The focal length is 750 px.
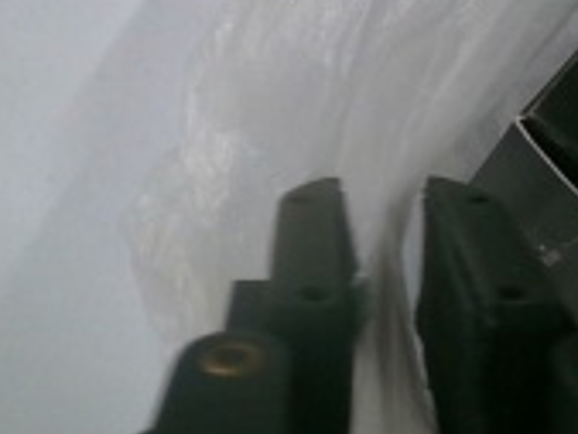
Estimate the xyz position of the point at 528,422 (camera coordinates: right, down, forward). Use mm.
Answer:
(24, 21, 75)

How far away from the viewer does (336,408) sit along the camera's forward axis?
7.7 cm

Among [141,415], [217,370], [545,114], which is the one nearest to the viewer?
[217,370]

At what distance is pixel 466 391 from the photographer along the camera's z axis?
3.06 inches

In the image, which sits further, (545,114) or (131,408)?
(131,408)

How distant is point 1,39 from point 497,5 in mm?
108

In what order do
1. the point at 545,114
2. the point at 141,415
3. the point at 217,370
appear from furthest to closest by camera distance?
the point at 141,415, the point at 545,114, the point at 217,370

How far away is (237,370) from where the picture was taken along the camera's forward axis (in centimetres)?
6.9

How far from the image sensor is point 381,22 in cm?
15.2

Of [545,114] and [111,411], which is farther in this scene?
[111,411]

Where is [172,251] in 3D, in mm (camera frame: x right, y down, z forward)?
(-24, 7, 155)

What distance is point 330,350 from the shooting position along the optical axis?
76 mm

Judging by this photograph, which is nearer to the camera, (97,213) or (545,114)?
(545,114)

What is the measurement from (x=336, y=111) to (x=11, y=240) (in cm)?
7.4

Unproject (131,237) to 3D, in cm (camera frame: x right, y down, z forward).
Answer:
(-3.3, 0.4, 15.8)

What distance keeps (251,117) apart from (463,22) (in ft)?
0.15

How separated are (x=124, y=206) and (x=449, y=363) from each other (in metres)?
0.09

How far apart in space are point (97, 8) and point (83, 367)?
7.9cm

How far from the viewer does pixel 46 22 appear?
167 mm

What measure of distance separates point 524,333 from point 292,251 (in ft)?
0.09

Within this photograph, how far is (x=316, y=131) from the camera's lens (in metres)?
0.15

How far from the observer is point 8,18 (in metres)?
0.17

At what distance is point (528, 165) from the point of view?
0.09m
